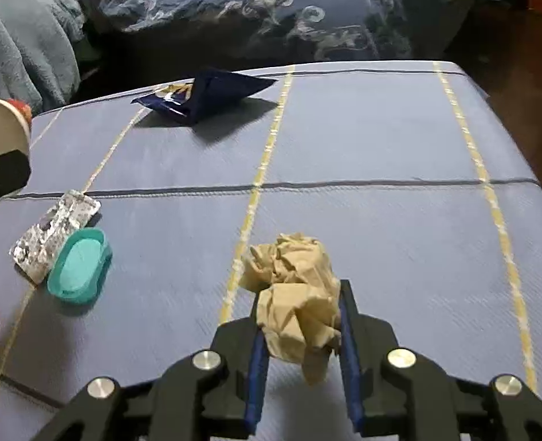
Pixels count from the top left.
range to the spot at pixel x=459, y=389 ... 7 cm
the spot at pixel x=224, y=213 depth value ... 23 cm
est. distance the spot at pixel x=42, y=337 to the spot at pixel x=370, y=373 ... 21 cm
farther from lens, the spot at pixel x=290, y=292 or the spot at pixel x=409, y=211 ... The spot at pixel x=409, y=211
